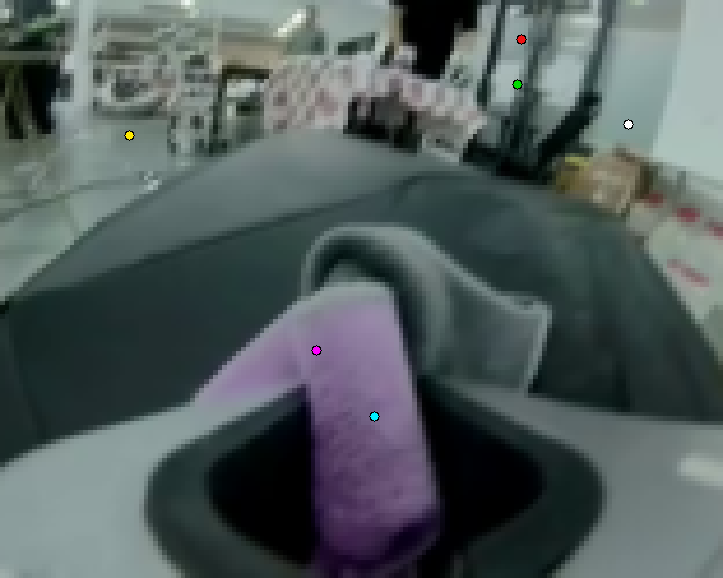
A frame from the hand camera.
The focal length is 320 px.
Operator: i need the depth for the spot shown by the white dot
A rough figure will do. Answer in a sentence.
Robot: The image puts the spot shown by the white dot at a depth of 2.3 m.
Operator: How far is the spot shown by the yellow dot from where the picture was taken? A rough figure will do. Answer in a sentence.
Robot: The image puts the spot shown by the yellow dot at a depth of 2.4 m.
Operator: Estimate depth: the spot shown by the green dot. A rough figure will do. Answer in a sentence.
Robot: The depth at the spot shown by the green dot is 3.3 m.
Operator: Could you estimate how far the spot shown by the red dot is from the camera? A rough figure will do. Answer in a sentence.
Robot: The depth of the spot shown by the red dot is 3.0 m.
